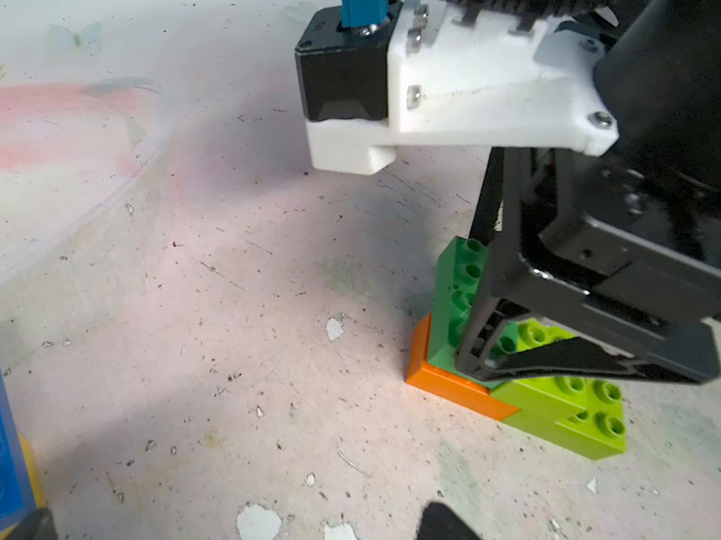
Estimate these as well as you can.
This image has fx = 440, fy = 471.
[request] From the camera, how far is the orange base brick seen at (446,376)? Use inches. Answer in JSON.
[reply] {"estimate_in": 9.1}
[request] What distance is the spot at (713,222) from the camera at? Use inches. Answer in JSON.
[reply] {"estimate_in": 5.1}
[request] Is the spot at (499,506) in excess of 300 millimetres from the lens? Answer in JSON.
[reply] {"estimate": false}
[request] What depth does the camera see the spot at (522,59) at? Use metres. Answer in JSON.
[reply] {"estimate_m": 0.131}
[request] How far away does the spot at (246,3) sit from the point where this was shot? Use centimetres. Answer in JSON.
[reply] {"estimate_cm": 37.8}
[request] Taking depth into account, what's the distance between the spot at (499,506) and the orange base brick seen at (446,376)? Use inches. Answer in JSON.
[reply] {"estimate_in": 2.3}
